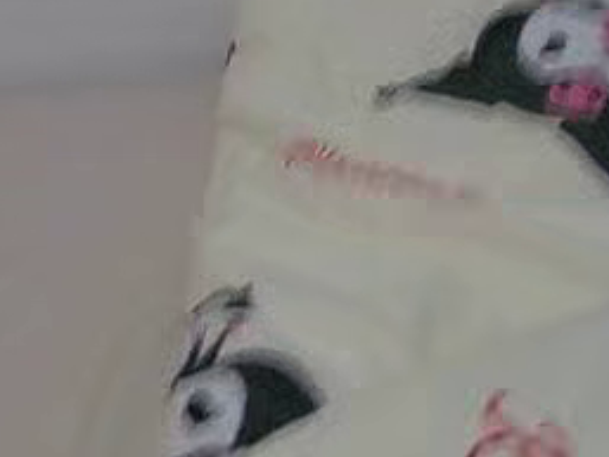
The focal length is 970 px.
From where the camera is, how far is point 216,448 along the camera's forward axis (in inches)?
19.44

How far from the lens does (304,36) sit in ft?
2.655

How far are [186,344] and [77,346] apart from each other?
0.357 ft

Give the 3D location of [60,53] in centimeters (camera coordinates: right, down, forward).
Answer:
(-22.1, -15.7, 91.9)

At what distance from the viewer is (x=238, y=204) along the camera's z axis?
676 mm

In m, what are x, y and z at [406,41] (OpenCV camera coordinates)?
(0.081, -0.145, 0.781)

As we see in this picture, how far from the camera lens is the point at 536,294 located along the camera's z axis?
559 mm

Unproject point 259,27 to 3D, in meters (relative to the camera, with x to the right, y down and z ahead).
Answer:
(-0.036, -0.165, 0.835)

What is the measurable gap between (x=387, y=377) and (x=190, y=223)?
273mm

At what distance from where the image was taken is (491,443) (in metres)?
0.421

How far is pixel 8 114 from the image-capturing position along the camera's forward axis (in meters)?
0.894

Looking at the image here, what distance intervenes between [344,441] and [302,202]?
23.8 cm

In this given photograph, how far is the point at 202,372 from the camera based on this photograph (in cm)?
54.4

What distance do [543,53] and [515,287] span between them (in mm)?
250

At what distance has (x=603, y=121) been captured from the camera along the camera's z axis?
2.244 ft

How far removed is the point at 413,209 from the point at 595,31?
23.1cm

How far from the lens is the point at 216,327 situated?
22.40 inches

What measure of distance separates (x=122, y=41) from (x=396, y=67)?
280 millimetres
